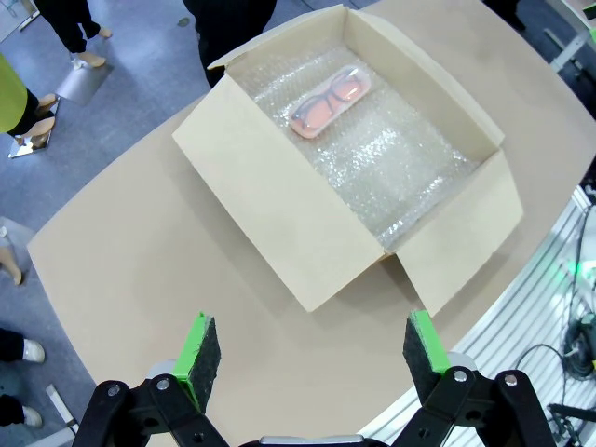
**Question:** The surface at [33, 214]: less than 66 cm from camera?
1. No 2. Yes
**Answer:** 1. No

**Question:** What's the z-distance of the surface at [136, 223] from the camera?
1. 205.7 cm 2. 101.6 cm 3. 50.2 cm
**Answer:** 3. 50.2 cm

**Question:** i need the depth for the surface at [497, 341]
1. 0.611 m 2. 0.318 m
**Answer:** 1. 0.611 m

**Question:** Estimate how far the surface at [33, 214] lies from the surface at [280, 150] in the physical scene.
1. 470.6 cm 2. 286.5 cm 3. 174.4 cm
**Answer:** 3. 174.4 cm

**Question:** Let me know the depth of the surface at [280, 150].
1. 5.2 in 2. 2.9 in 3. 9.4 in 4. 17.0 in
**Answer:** 4. 17.0 in

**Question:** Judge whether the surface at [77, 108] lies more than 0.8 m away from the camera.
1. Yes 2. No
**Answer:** 1. Yes

